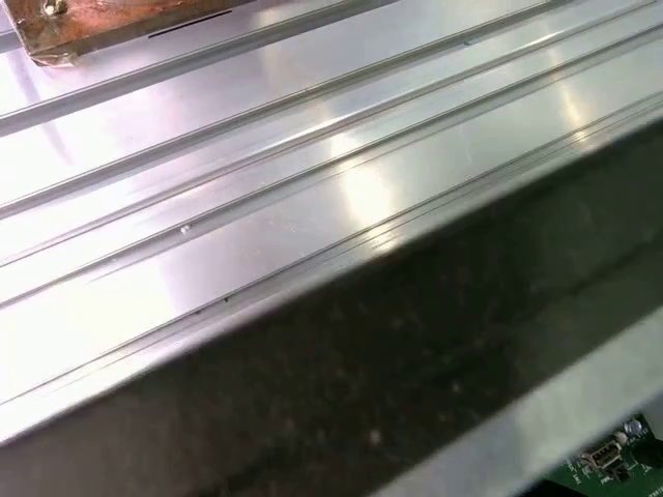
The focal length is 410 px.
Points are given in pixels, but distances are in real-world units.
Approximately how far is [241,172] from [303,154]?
3.3 cm

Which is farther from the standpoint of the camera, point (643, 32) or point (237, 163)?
point (643, 32)

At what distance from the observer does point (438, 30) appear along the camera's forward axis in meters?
0.232

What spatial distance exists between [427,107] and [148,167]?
0.494 feet

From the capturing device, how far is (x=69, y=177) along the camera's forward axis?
0.624ft

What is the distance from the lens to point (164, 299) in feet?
0.616

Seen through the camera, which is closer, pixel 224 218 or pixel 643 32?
pixel 224 218

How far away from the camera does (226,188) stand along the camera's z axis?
0.668 feet

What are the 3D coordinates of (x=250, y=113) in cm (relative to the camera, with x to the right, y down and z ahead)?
(-4.2, -7.2, 21.0)

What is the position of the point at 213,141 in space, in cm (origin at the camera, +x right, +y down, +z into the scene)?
(-5.9, -5.6, 20.5)

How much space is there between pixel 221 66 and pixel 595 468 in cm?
26.4

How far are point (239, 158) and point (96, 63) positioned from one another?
0.271 feet

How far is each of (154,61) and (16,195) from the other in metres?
0.091

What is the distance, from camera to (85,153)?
0.631 ft

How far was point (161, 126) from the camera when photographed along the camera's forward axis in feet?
0.658

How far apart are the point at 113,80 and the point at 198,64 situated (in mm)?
42

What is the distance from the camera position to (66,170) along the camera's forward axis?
19.0 centimetres

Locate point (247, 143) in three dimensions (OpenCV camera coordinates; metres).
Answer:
(-0.043, -0.056, 0.208)

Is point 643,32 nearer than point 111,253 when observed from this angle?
No

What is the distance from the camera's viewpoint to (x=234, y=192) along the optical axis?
0.204m

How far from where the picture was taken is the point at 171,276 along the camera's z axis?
19.2cm
